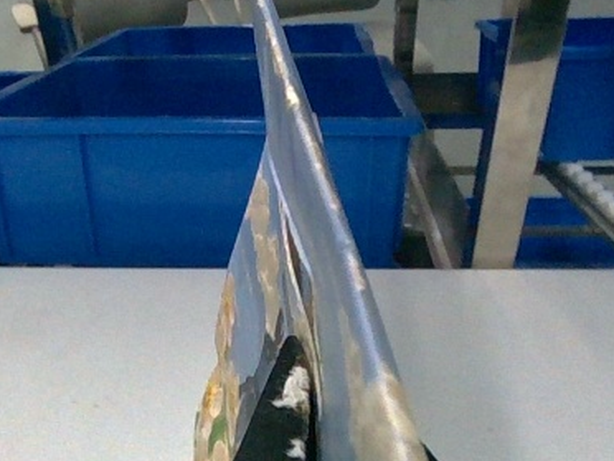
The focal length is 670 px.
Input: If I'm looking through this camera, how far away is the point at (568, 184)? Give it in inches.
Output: Somewhere near 39.6 inches.
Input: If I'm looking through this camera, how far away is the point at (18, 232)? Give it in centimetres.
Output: 70.5 centimetres from the camera.
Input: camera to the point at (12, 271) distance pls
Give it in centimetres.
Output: 63.8 centimetres from the camera.
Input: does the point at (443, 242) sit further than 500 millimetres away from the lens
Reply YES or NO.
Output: YES
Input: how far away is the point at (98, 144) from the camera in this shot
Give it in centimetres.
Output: The camera is 65.5 centimetres from the point at (98, 144).
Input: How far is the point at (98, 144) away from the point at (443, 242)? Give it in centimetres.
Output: My estimate is 43.9 centimetres.
